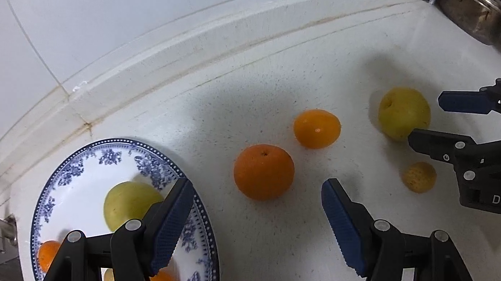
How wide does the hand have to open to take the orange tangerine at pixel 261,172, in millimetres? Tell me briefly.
Close to 38 mm.
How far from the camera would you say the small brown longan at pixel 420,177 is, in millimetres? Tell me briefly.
The small brown longan at pixel 420,177 sits about 129 mm away.
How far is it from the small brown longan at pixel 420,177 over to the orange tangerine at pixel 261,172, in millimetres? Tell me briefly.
About 120 mm apart.
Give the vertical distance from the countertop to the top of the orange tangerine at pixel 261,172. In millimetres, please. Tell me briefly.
Its top is 32 mm up.
